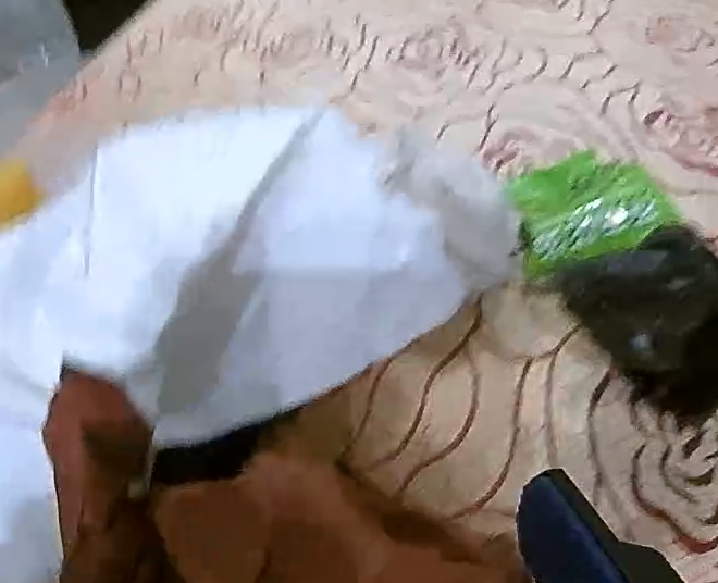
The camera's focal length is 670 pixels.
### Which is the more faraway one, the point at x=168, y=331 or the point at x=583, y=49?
point at x=583, y=49

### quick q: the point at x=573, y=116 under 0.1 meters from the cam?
nope

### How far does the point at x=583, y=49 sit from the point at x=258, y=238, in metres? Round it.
0.32

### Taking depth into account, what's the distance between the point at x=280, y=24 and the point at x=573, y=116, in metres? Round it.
0.25

